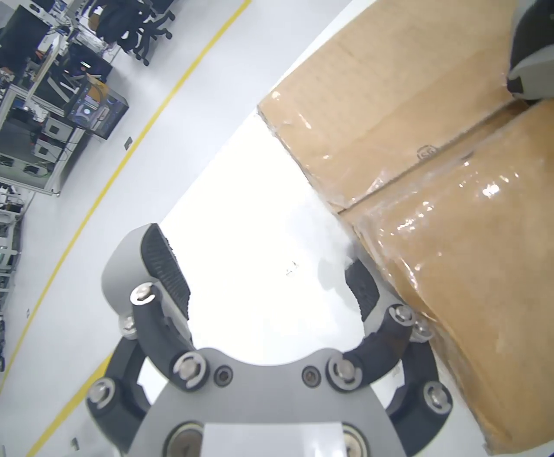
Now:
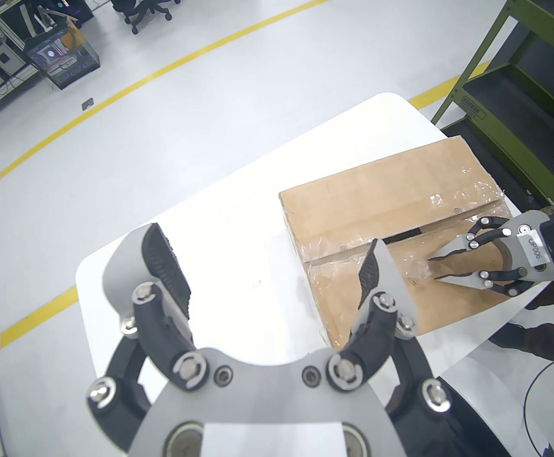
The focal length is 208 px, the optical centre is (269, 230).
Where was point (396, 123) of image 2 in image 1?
out of view
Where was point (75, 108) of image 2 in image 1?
[120, 151]
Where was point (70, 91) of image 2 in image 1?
[113, 138]
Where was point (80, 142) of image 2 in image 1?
[131, 178]
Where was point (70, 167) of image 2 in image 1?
[129, 202]
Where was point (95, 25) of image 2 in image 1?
[116, 74]
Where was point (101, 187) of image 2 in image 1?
[154, 211]
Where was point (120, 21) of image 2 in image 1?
[133, 61]
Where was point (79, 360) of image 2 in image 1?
hidden
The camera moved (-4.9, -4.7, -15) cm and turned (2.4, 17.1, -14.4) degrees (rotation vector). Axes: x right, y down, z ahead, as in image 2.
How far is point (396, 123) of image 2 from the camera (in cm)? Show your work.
Match in image 1: out of view, so can't triangulate
Depth: about 51.9 cm
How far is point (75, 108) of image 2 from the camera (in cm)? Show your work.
Match in image 1: (120, 151)
Lens distortion: too large to triangulate
Depth: about 166.2 cm
